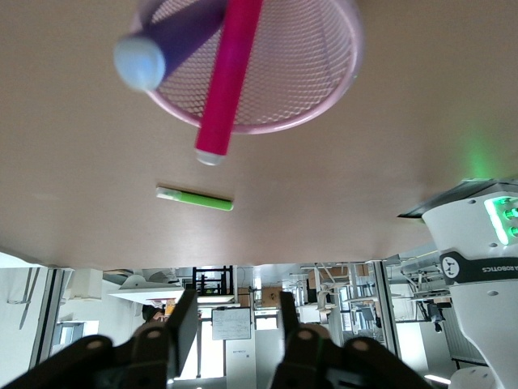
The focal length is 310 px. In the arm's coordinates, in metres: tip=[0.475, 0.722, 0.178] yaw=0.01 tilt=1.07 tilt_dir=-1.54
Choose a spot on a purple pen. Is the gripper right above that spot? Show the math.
Purple pen: pixel (166, 41)
Spot straight below the gripper: (236, 51)
Offset right in the image ≈ -0.018 m
Offset up in the image ≈ 0.098 m
Image right, in the arm's axes = (cos(yaw), sin(yaw)) = (cos(0.01), sin(0.01)) = (1.000, 0.010)
Image up, in the arm's axes = (-sin(yaw), cos(yaw)) = (-0.010, 1.000)
Move = offset right × image right + offset up × image up = -0.018 × (1.000, 0.010) + 0.098 × (-0.010, 1.000) = (-0.019, 0.098) m
Goal = tip + move = (0.475, 0.722) + (-0.019, 0.098) = (0.456, 0.820) m
Distance to move = √((-0.019)² + 0.098²) = 0.100 m
Lined up (within 0.02 m)? 0.100 ≥ 0.02, so no
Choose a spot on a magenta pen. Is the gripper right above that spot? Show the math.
Magenta pen: pixel (228, 76)
Spot straight below the gripper: (236, 51)
Offset right in the image ≈ 0.001 m
Offset up in the image ≈ 0.078 m (measured parallel to the ground, though from here the point appears below the landing spot)
Image right, in the arm's axes = (cos(yaw), sin(yaw)) = (cos(0.01), sin(0.01)) = (1.000, 0.010)
Image up, in the arm's axes = (-sin(yaw), cos(yaw)) = (-0.010, 1.000)
Move = offset right × image right + offset up × image up = 0.001 × (1.000, 0.010) + 0.078 × (-0.010, 1.000) = (0.000, 0.078) m
Goal = tip + move = (0.475, 0.722) + (0.000, 0.078) = (0.475, 0.800) m
Distance to move = √(0.000² + 0.078²) = 0.078 m
Lined up (within 0.02 m)? 0.078 ≥ 0.02, so no
